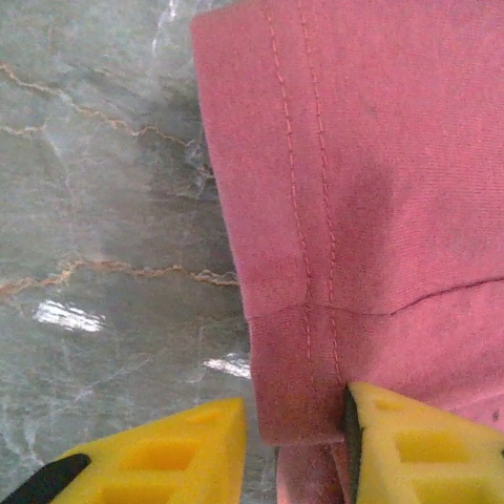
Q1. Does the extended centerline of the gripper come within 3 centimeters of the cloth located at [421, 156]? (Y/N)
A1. N.

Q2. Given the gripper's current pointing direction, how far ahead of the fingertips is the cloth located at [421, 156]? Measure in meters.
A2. 0.018 meters.

